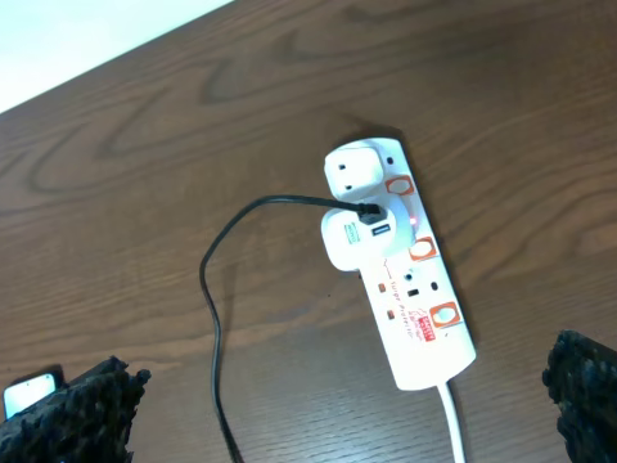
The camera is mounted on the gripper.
Give me the direct distance from the spot at pixel <18, 389> to the spot at pixel <464, 349>. [centimetres]
46 cm
Report the depth value at the spot at pixel <464, 349>. [centimetres]
32 cm
What's the distance from my viewpoint to the white plug seen at <354, 241> in centimetres?
31 cm
depth from camera for the spot at pixel <455, 400>
[centimetres]
33 cm
What's the z-distance of the spot at pixel <25, 329> from the camera in centimetres?
47 cm
Measured from the camera, is the spot at pixel <246, 37> farther than the spot at pixel <415, 252>? (yes/no)
Yes
Check whether the distance from the camera to the spot at pixel <82, 205> is below 22 cm. (yes/no)
No
How far away does the spot at pixel <18, 389> sit from the point where this was shot in centimetres?
45 cm
